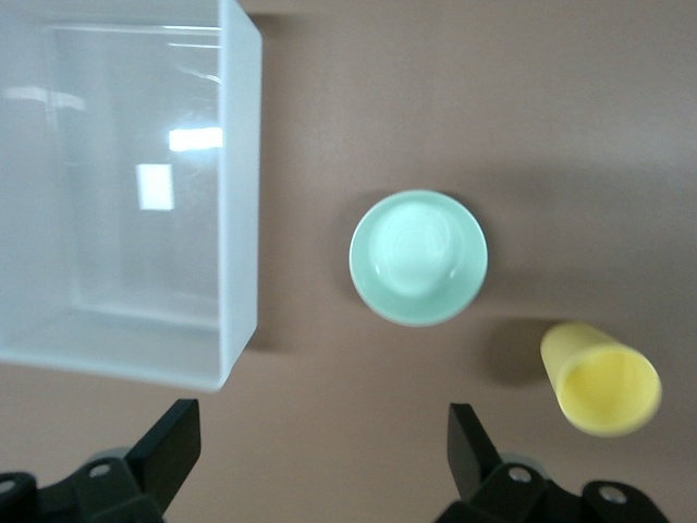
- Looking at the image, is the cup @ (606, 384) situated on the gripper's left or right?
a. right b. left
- a
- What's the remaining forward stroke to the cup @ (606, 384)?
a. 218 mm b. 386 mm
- a
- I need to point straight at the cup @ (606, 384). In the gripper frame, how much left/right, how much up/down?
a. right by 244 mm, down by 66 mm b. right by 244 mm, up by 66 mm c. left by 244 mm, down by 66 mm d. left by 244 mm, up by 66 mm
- a
